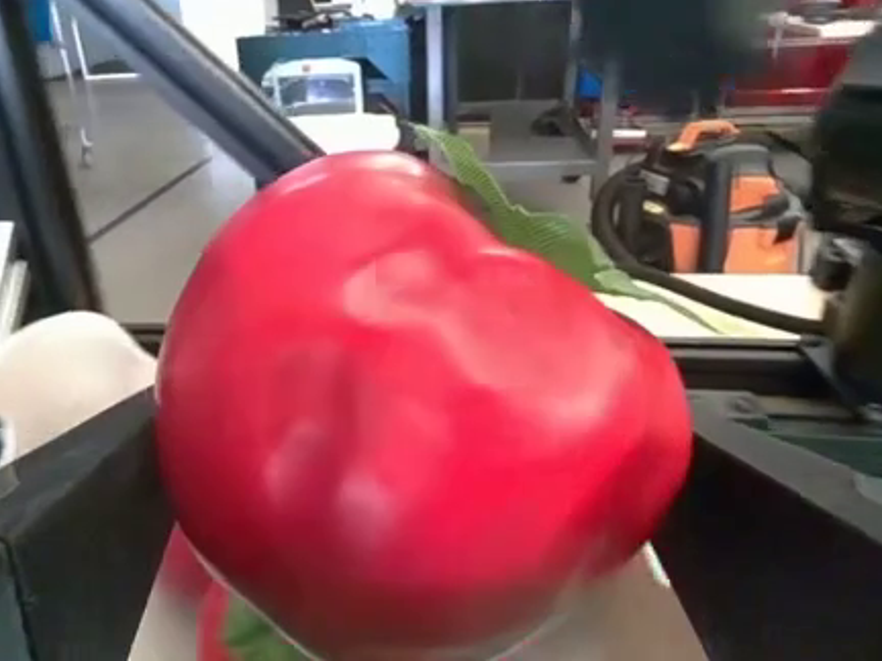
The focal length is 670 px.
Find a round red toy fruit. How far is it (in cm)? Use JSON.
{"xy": [427, 435], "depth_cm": 7.4}
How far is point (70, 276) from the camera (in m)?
0.28
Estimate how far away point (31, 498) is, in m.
0.07
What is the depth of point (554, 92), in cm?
314.5
